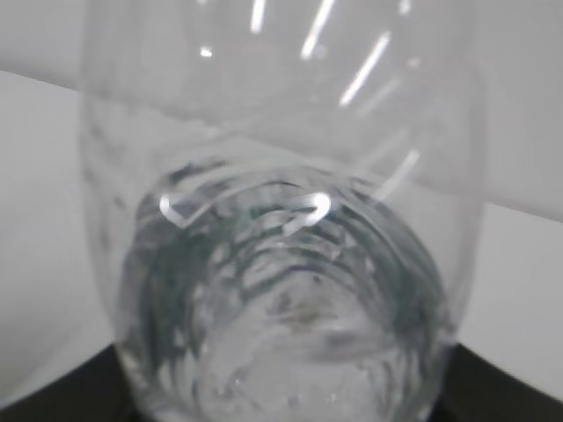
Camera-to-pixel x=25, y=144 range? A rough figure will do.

The depth is 19 inches.

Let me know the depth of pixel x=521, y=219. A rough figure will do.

The depth is 18 inches.

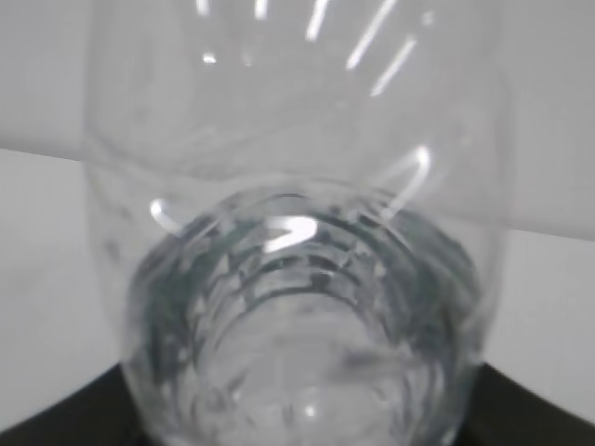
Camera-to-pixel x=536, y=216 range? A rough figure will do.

The depth is 18 inches.

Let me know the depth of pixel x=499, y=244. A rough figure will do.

The depth is 17 inches.

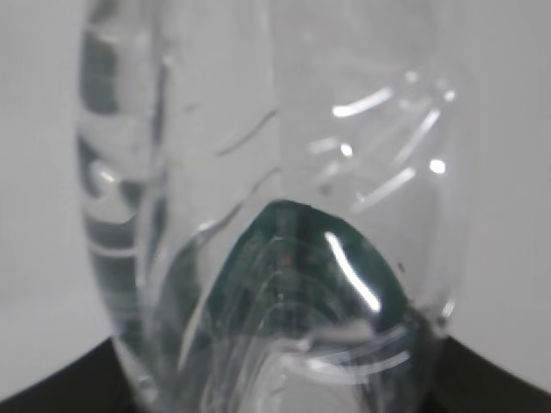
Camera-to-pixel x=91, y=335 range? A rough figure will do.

The depth is 15 inches.

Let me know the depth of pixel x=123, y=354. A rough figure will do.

The depth is 3 inches.

